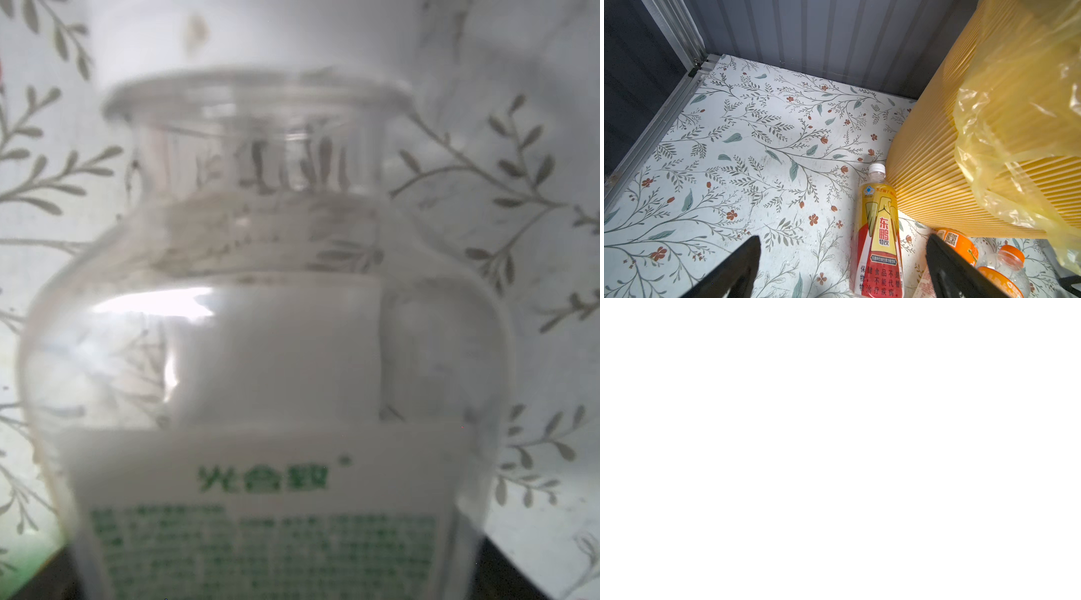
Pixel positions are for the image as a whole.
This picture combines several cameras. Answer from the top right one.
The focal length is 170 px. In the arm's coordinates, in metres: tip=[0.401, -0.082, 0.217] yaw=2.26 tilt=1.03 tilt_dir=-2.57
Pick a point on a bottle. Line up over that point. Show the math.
Bottle: at (880, 232)
Where the gripper would land: (816, 254)
Offset right in the picture ≈ 0.082 m
Offset up in the picture ≈ 0.023 m
Picture right, in the arm's axes = (cos(yaw), sin(yaw)) = (cos(2.26), sin(2.26)) = (-0.636, 0.772)
Picture up, in the arm's axes = (-sin(yaw), cos(yaw)) = (-0.772, -0.636)
Move = offset right · picture right + offset up · picture up = 0.082 · (-0.636, 0.772) + 0.023 · (-0.772, -0.636) = (-0.070, 0.049) m
New position = tip + move = (0.401, -0.082) + (-0.070, 0.049) = (0.331, -0.033) m
Distance to move = √((-0.070)² + 0.049²) = 0.085 m
Lined up already (within 0.02 m)? 0.085 ≥ 0.02, so no
